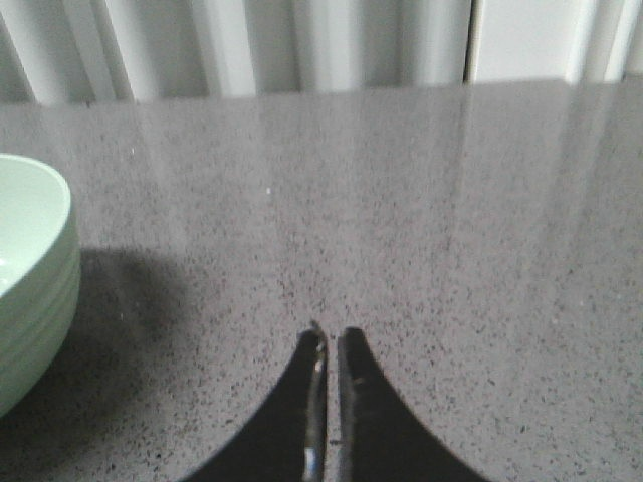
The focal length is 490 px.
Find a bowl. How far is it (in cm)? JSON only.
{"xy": [30, 326], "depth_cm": 20.9}
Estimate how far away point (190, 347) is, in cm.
28.8
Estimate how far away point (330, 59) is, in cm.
62.3
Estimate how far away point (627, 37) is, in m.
0.566
